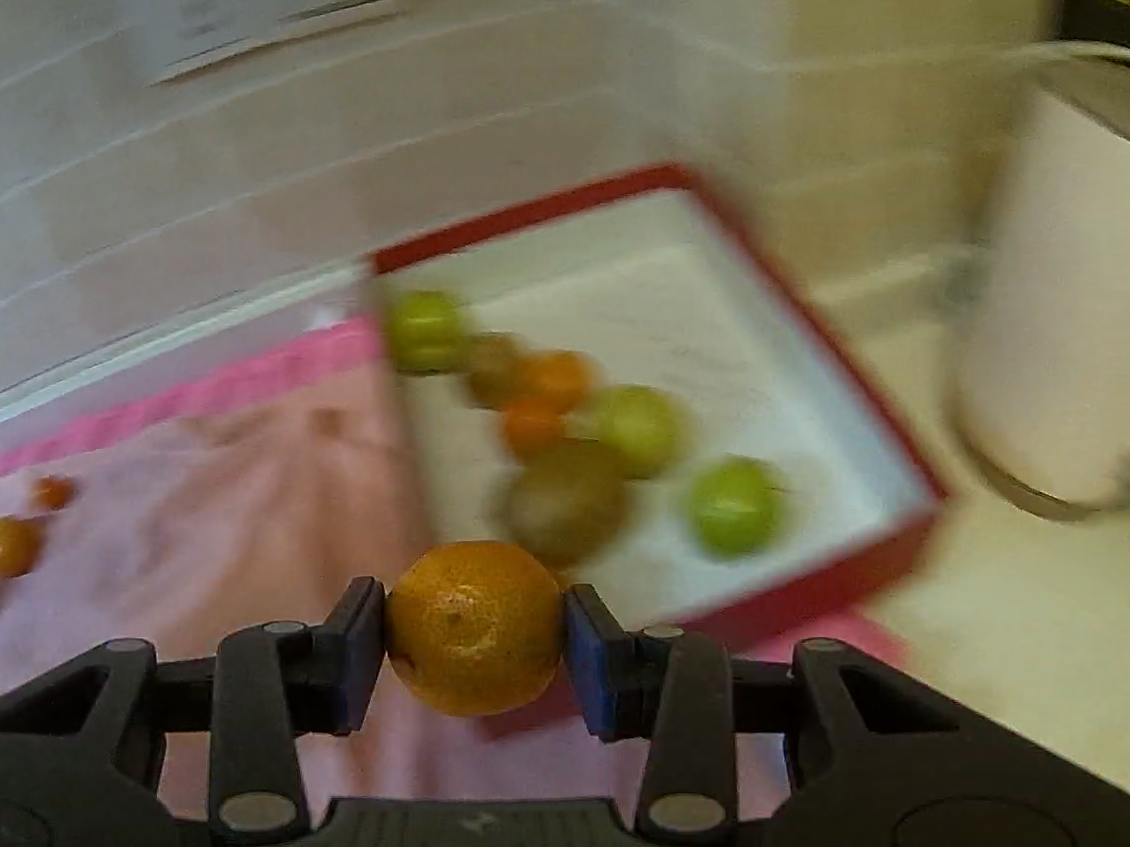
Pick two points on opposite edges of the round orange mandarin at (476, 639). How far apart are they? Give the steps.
True span: about 3.1 cm
Endpoints: (472, 542), (481, 717)
Span in the image = sqrt((481 - 472)^2 + (717 - 542)^2) = 175 px
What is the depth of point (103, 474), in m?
0.466
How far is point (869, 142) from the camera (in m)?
0.385
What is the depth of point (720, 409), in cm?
40.0
